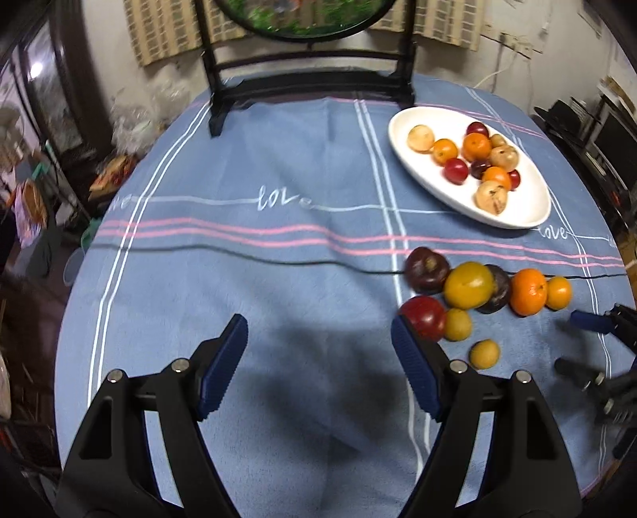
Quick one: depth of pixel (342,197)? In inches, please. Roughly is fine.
Maybe 10 in.

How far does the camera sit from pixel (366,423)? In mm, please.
That's 143 mm.

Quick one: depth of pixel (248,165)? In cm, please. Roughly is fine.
Its depth is about 29 cm.

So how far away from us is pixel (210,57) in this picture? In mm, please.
I'd say 280 mm.

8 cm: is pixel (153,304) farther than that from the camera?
Yes.

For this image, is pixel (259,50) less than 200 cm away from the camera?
Yes.

